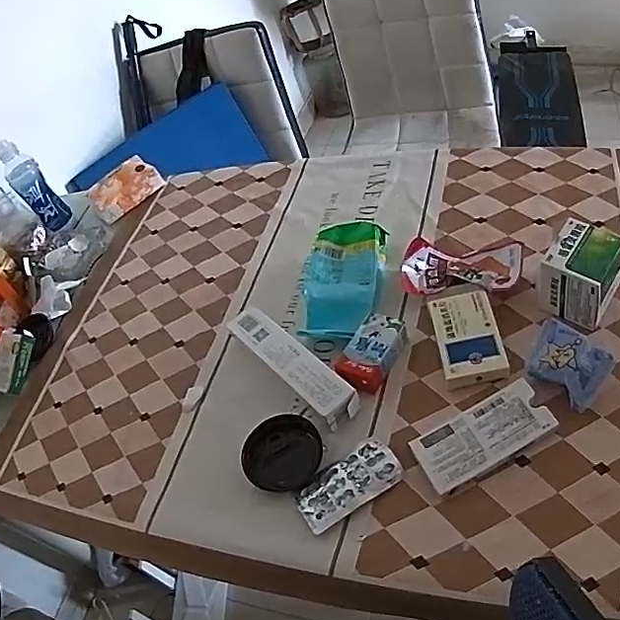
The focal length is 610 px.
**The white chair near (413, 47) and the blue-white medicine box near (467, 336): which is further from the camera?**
The white chair

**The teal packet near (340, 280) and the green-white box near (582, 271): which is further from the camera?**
The teal packet

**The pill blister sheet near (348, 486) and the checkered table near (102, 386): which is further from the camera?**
The checkered table

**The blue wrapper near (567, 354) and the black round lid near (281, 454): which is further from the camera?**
The black round lid

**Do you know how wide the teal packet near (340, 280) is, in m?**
0.10 m

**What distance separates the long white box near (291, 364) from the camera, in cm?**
70 cm

